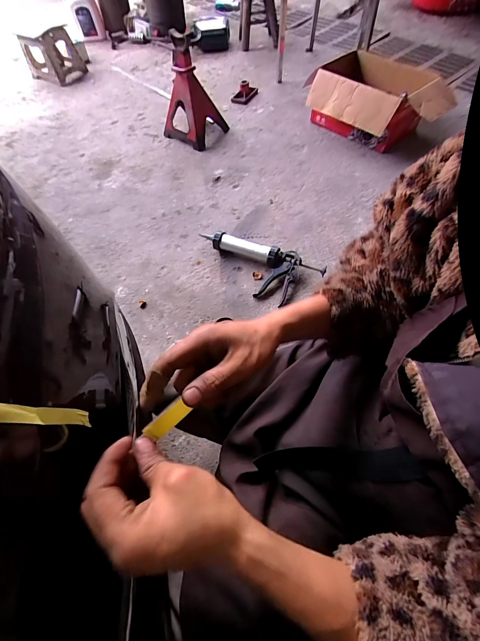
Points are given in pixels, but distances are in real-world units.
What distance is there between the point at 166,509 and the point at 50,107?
223.4 cm

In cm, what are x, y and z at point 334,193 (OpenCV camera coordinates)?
(38.6, -51.7, 118.4)

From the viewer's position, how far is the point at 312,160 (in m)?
1.295

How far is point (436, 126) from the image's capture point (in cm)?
134.0

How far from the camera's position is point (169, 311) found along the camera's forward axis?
963 mm

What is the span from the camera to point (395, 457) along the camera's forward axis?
0.311m

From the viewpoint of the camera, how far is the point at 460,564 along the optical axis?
0.685 feet

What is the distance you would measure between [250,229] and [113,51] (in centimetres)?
179.2

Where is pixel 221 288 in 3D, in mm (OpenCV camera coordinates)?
(-64, -108, 997)

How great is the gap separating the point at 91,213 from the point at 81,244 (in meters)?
0.205

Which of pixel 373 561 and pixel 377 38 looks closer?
pixel 373 561

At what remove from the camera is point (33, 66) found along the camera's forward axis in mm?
1774

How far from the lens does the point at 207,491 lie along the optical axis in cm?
21.3

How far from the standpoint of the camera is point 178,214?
47.77 inches

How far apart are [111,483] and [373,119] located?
1459mm

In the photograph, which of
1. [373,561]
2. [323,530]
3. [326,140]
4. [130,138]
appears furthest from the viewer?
[130,138]

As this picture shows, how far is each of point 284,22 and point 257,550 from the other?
223.0 cm

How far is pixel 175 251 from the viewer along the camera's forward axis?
3.582ft

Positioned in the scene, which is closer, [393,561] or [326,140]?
[393,561]

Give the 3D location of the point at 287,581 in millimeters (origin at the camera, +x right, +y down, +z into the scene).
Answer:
(33, 180, 200)

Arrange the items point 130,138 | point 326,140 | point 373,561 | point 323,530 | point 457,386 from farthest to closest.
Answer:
point 130,138, point 326,140, point 323,530, point 373,561, point 457,386

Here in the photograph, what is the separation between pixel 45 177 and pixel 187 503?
1.646 m

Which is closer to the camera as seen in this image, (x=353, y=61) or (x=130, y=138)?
(x=353, y=61)
